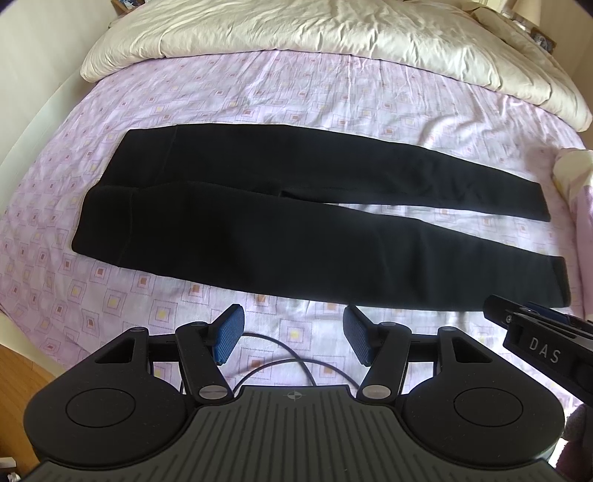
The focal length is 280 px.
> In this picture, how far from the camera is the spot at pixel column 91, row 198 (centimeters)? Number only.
36.6
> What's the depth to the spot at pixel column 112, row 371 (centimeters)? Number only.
6.0
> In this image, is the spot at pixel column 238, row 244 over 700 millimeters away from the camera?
no
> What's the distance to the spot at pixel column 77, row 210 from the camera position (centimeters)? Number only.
38.3
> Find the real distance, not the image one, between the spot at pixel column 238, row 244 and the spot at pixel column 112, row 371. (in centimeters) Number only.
26.1
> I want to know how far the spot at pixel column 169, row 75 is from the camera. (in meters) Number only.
0.559
